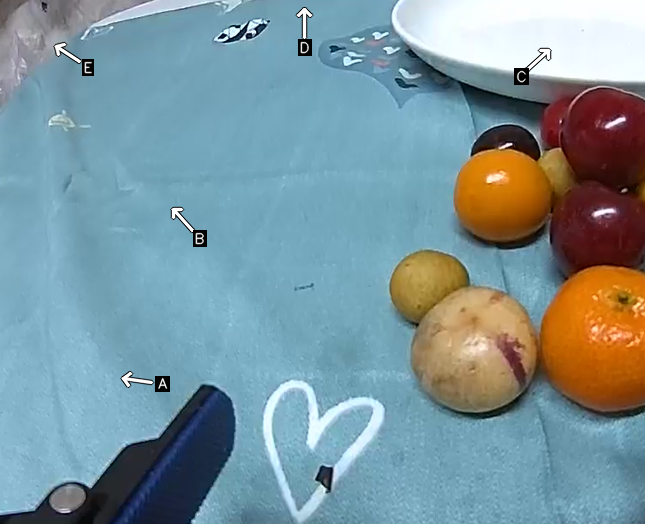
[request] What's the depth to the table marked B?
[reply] Looks like 27.7 cm.
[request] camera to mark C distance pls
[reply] It's 30.4 cm away.
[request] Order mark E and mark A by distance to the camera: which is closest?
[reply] Closer: mark A
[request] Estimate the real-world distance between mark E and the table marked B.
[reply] Estimated: 119.3 cm.
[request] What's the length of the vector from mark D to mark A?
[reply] Approximately 38.3 cm.
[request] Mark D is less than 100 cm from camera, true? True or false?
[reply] True
